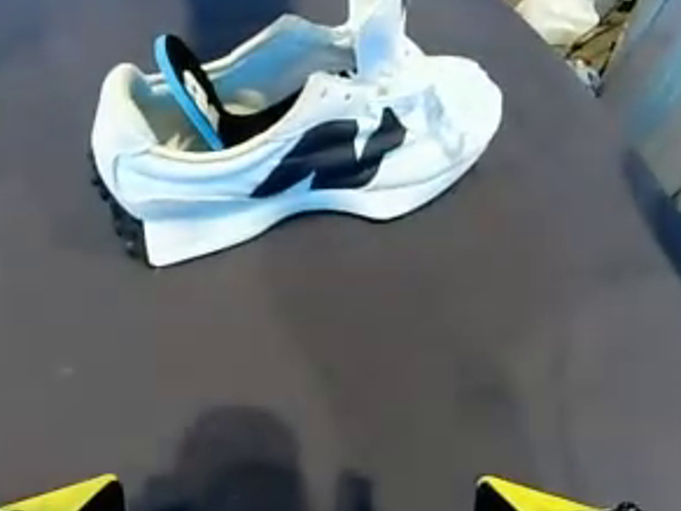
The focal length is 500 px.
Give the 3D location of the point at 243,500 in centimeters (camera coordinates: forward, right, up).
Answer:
(24.3, -5.2, -13.4)

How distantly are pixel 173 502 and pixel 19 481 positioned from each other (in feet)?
0.317

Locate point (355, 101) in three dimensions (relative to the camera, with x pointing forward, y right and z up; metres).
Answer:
(0.251, 0.009, 0.081)

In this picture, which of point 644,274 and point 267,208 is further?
point 644,274

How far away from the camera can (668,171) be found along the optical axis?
70.3cm

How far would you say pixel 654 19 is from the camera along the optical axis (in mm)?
616

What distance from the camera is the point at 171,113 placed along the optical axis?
0.263 metres

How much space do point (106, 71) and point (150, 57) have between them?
4.1 centimetres

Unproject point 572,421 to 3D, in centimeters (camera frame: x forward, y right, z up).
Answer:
(29.5, 15.9, -10.8)

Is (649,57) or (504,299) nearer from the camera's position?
(504,299)

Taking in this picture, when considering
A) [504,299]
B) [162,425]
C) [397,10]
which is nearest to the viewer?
[397,10]

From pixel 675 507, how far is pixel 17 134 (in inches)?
23.42

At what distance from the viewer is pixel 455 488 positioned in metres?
0.264

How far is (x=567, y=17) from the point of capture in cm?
170.1

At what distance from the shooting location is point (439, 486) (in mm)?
263

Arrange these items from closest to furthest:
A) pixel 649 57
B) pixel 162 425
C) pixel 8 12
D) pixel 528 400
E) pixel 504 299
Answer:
pixel 162 425, pixel 528 400, pixel 504 299, pixel 8 12, pixel 649 57

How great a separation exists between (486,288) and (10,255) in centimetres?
32.9

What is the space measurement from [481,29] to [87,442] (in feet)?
1.696

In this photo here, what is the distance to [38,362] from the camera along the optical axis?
0.256 meters

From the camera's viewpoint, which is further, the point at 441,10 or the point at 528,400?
the point at 441,10

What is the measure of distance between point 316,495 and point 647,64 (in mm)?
778

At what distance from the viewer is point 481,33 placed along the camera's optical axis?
0.474 m

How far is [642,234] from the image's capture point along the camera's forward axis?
383 millimetres
